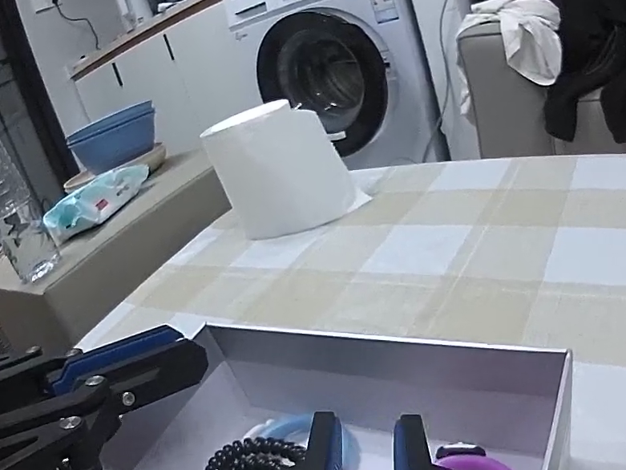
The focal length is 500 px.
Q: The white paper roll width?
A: 0.12 m.
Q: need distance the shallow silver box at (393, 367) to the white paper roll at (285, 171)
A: 0.30 m.
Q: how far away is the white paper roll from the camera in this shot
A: 0.45 m.
